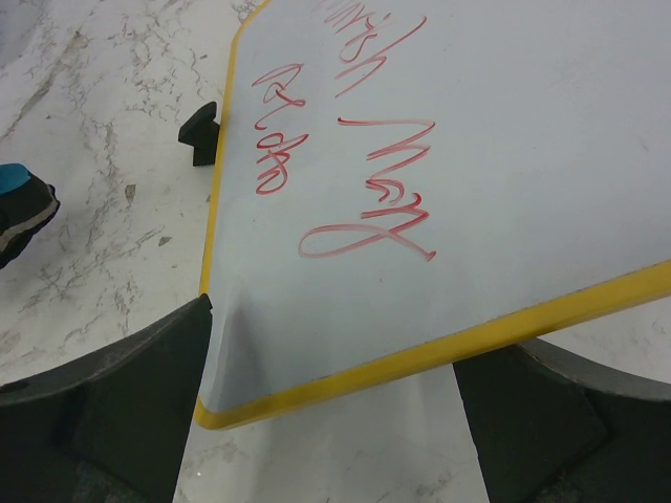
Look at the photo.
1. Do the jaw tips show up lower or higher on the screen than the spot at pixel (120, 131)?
Lower
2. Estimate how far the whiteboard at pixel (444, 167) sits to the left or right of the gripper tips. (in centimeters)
3.9 cm to the right
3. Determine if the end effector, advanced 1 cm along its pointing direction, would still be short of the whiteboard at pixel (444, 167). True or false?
True
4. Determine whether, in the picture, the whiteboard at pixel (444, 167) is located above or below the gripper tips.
Above
